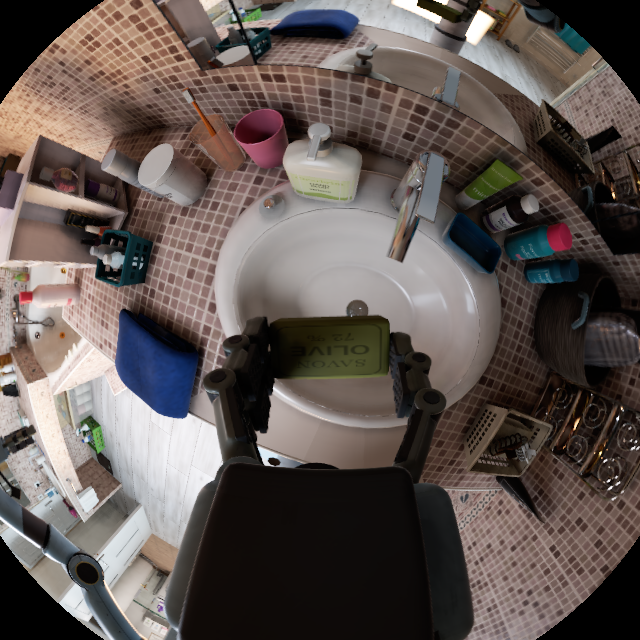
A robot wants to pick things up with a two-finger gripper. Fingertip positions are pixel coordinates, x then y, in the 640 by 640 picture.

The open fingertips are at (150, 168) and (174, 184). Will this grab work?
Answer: No

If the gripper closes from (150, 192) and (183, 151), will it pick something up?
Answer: Yes

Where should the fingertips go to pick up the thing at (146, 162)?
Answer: [[150, 192], [181, 149]]

